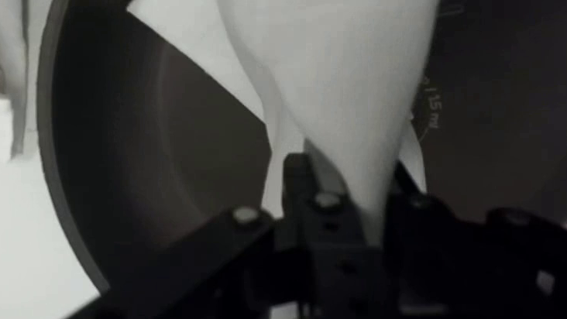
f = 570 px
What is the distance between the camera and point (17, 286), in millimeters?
352 millimeters
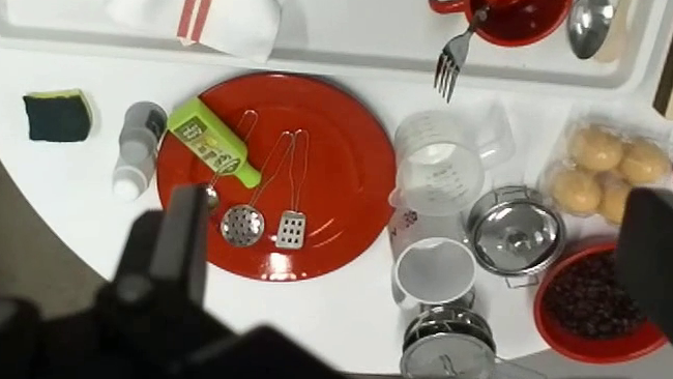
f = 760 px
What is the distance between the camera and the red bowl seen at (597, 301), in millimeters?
825 millimeters
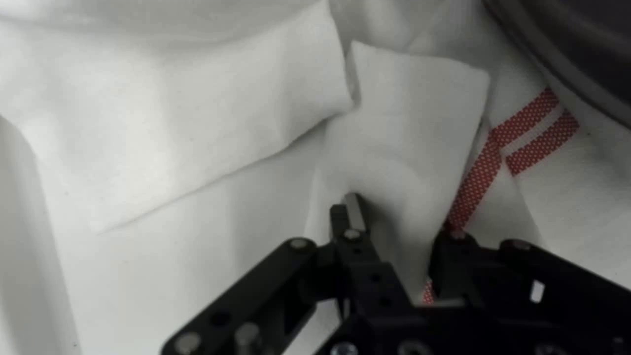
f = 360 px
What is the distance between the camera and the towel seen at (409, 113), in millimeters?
139 millimeters
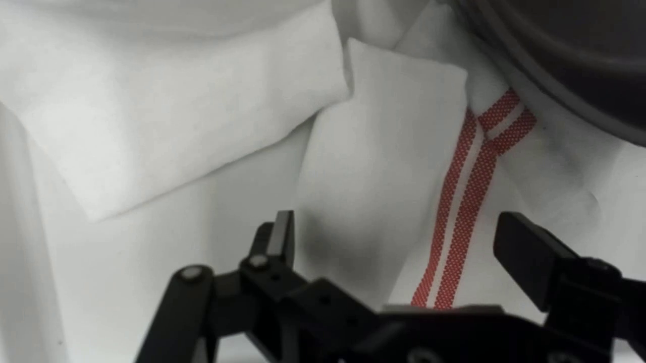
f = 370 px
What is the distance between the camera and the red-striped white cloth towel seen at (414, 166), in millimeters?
153 millimeters
